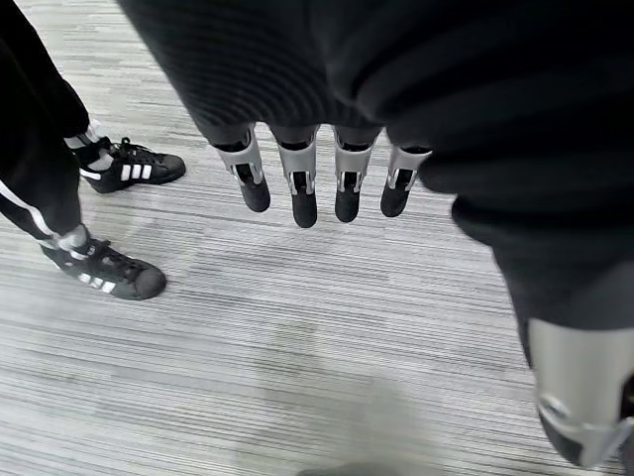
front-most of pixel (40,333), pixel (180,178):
pixel (40,333)
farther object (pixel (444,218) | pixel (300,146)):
pixel (444,218)
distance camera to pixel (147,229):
72 cm
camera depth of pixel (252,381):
57 cm
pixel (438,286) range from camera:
66 cm
